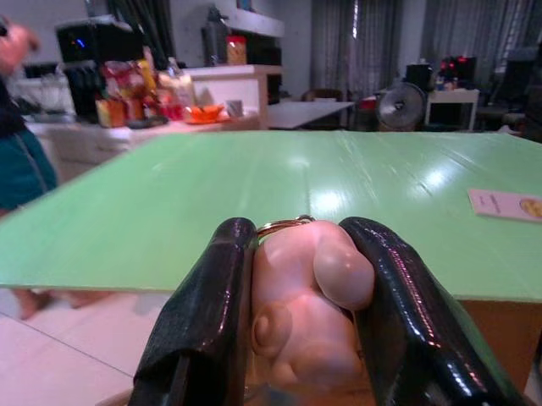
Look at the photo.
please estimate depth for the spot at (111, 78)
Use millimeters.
1275 mm
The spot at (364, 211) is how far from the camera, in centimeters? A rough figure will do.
34 cm
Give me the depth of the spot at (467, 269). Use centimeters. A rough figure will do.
24 cm
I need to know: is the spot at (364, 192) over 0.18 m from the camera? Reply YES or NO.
YES
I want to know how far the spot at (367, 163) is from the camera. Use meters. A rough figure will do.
0.50 m
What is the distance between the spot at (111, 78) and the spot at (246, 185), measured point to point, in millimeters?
1127 mm
